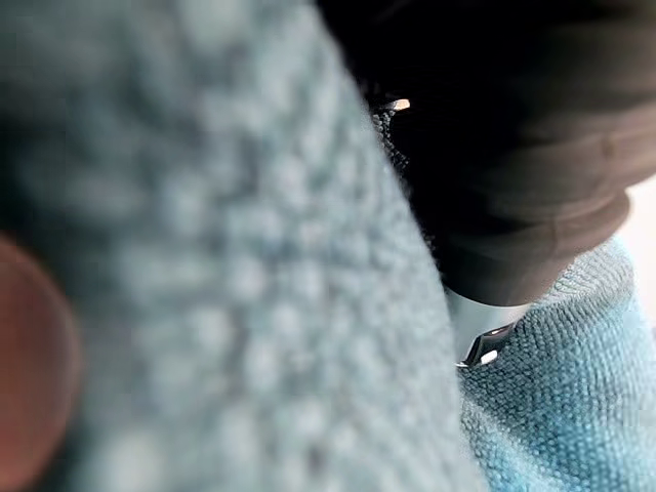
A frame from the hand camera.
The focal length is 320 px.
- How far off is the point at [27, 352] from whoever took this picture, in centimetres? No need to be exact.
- 5 cm
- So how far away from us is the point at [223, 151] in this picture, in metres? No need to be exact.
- 0.05 m
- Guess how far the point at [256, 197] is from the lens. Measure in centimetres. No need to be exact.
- 5 cm
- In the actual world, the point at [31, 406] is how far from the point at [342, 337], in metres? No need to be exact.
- 0.05 m
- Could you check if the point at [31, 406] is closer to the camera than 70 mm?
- Yep
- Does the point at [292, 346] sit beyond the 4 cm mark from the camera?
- Yep
